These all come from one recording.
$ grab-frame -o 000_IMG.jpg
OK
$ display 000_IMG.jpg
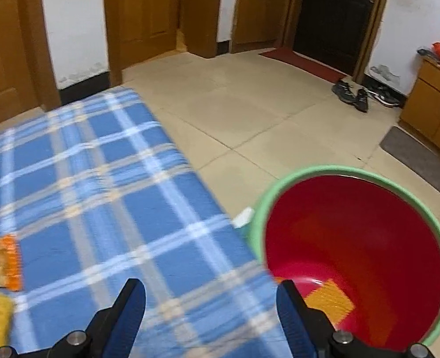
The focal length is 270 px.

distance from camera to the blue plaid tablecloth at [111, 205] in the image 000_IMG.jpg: 0.22 m
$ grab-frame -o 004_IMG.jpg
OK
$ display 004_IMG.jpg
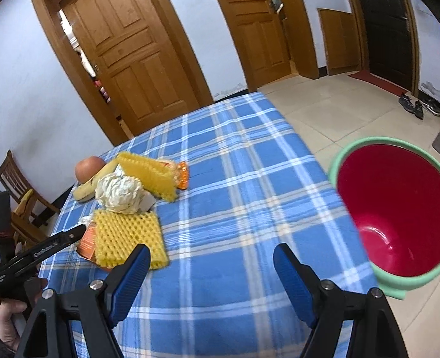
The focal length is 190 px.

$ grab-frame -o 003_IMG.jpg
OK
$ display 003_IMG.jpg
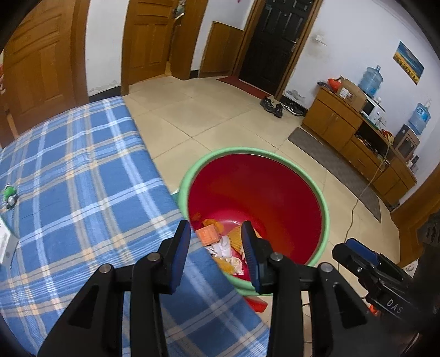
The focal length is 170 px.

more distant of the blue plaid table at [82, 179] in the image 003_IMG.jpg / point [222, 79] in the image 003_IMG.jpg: point [222, 79] in the image 003_IMG.jpg
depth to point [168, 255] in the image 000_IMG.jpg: 0.19 m
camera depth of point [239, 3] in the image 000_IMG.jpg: 1.99 m
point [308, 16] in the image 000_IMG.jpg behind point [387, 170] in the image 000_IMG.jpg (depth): 1.12 m
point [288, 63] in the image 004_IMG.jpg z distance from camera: 1.98 m
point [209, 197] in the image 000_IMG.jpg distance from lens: 0.23 m
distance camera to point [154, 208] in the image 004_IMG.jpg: 0.25 m
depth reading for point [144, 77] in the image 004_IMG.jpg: 1.53 m
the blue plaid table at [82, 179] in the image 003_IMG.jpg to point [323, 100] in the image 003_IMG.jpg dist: 2.03 m
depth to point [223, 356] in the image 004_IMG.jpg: 0.11 m
